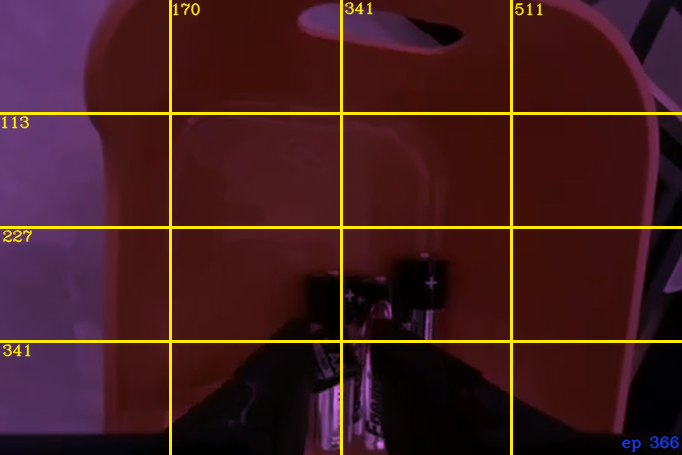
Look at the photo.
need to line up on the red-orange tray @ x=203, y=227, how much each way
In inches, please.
1.3 inches left, then 0.8 inches up
